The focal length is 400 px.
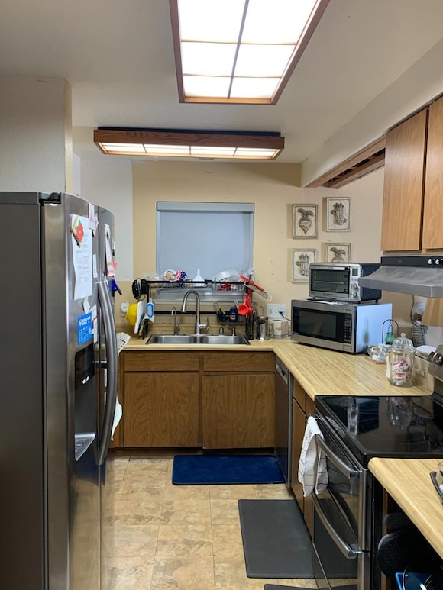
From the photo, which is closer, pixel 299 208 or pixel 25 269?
pixel 25 269

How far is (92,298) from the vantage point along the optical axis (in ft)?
4.57

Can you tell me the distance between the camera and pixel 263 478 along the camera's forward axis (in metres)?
2.82

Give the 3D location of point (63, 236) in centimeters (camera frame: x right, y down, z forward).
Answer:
(-47, -18, 119)

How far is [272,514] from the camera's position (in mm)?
2427

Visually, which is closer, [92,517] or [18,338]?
[18,338]

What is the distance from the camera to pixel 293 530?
7.52 ft

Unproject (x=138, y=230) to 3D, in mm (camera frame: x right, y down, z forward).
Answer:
(-734, -569, 3527)

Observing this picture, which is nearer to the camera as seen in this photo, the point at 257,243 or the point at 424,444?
the point at 424,444

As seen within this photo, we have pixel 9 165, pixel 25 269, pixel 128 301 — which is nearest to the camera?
pixel 25 269

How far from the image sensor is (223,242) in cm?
364

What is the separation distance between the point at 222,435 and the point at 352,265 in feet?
5.18

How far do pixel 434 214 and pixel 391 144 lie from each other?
56 cm

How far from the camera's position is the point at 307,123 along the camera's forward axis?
8.21 feet

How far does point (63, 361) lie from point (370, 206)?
317 centimetres

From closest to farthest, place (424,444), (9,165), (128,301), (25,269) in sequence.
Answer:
(25,269), (424,444), (9,165), (128,301)

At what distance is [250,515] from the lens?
7.95ft

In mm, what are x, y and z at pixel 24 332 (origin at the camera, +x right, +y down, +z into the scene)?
(-590, 111, 1191)

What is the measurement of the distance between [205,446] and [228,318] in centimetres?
105

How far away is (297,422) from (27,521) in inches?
61.4

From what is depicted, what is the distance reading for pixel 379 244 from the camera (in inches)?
144

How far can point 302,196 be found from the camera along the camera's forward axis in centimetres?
361

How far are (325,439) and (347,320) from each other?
114 centimetres
